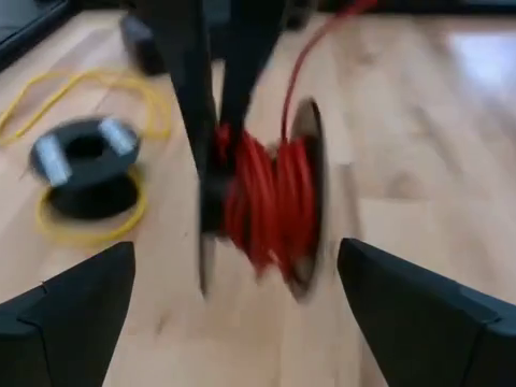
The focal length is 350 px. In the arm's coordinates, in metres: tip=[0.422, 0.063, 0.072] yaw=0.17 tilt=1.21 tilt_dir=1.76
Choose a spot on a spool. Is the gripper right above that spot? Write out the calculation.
Spool: at (275, 204)
Where the gripper would land: (240, 257)
Gap right in the image ≈ 0.010 m
Gap up in the image ≈ 0.007 m
Image right, in the arm's axes = (cos(yaw), sin(yaw)) = (cos(0.17), sin(0.17)) = (0.986, 0.169)
Image up, in the arm's axes = (-sin(yaw), cos(yaw)) = (-0.169, 0.986)
Move = gap right × image right + gap up × image up = 0.010 × (0.986, 0.169) + 0.007 × (-0.169, 0.986) = (0.009, 0.009) m
Target = tip + move = (0.422, 0.063) + (0.009, 0.009) = (0.431, 0.072) m
Distance to move = √(0.009² + 0.009²) = 0.013 m
Lined up (within 0.02 m)? 0.013 < 0.02, so yes
